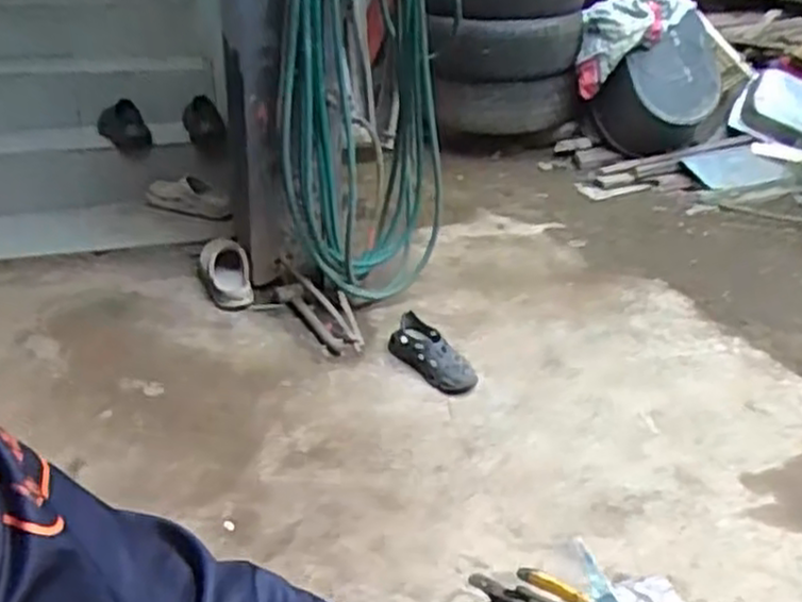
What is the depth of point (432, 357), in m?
1.89
